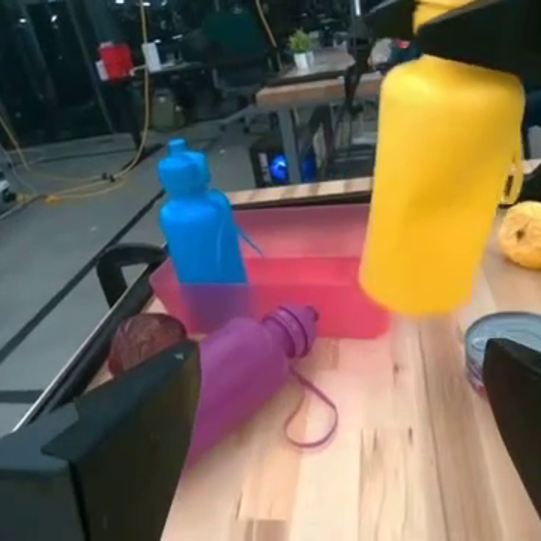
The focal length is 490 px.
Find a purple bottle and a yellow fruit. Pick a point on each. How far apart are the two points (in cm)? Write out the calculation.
Purple bottle: at (251, 350), depth ≈ 38.8 cm
Yellow fruit: at (532, 233), depth ≈ 51.4 cm
Gap in the image plane ≈ 30.2 cm
Depth gap = 51.4 - 38.8 = 12.6 cm
Distance = √(gap in the image plane² + depth gap²) = √(30.2² + 12.6²) = 32.7 cm
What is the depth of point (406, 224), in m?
0.265
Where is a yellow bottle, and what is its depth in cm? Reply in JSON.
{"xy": [451, 102], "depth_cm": 22.4}
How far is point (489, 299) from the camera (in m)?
0.496
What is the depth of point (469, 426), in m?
0.364
